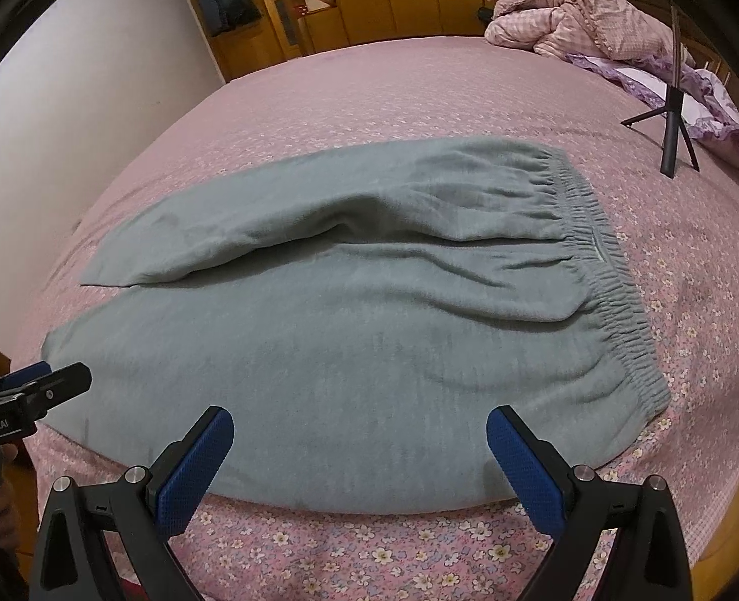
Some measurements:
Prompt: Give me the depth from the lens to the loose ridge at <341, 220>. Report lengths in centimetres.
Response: 23 centimetres.

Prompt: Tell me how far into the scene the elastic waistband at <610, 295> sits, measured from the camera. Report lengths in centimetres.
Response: 17 centimetres.

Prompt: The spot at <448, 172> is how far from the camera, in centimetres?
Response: 27 centimetres.

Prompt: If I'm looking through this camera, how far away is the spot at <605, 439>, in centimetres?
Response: 12 centimetres.

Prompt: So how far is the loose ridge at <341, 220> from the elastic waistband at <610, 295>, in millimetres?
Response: 211 millimetres.

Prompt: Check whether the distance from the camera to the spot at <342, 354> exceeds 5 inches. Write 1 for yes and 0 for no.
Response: 1

